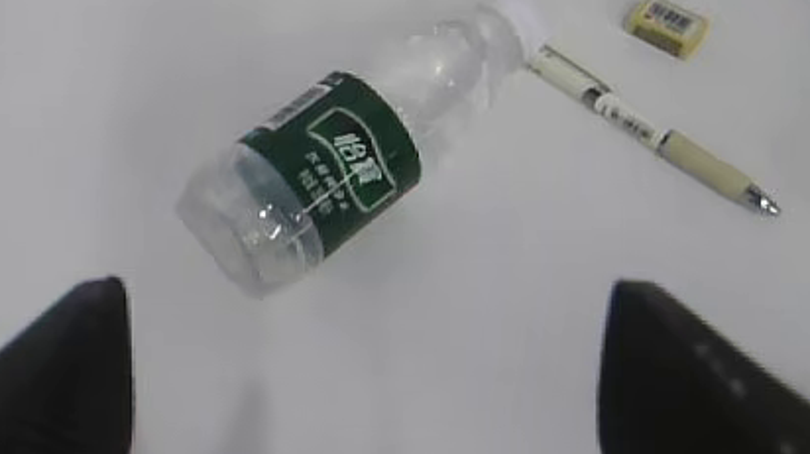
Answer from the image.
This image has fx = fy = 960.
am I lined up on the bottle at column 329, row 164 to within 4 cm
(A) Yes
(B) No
B

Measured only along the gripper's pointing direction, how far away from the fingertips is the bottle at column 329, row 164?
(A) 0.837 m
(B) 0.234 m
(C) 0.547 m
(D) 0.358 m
B

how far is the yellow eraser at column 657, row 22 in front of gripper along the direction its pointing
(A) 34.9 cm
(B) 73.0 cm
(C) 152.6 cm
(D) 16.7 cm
A

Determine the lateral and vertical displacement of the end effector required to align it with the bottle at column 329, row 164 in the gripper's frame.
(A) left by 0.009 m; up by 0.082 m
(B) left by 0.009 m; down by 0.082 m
B

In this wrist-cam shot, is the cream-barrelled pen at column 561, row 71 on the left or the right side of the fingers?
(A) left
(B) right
B

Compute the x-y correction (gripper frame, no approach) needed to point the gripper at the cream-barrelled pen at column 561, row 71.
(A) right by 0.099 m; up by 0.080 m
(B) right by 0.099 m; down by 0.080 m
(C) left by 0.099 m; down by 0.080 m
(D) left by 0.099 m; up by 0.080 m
B

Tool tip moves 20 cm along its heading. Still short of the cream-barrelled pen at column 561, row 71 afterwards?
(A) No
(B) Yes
B

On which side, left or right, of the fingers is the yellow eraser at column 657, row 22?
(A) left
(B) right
B

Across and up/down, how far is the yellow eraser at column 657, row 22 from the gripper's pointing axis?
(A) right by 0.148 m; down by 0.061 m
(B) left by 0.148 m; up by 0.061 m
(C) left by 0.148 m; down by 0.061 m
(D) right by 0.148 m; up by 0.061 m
A

